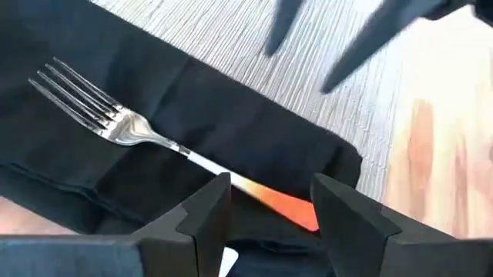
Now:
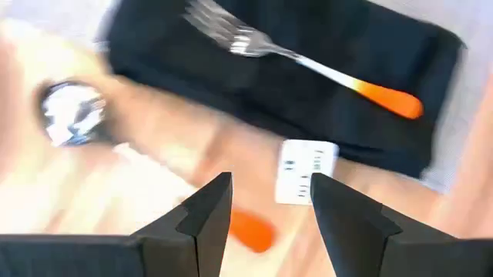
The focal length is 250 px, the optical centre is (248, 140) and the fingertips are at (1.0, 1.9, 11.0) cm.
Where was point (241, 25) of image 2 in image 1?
[113, 106]
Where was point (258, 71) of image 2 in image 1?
[125, 164]
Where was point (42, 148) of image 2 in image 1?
out of view
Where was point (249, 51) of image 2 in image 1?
[120, 137]
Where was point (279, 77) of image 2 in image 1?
[153, 173]
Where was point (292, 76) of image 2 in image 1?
[171, 173]
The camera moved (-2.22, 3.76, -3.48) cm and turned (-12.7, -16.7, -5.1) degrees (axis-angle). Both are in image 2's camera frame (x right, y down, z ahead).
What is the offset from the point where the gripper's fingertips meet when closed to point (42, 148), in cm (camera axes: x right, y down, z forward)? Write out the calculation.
In image 1: out of view, so can't triangulate
Depth by eye ≈ 17.7 cm
Right of the camera ≈ -14.8 cm
Down from the camera ≈ 0.6 cm
From the fingertips = (right, down, depth) - fingertips = (-14.8, 0.6, 17.7) - (1.0, 1.9, 11.0) = (-15.8, -1.3, 6.7) cm
Between the fingers? no
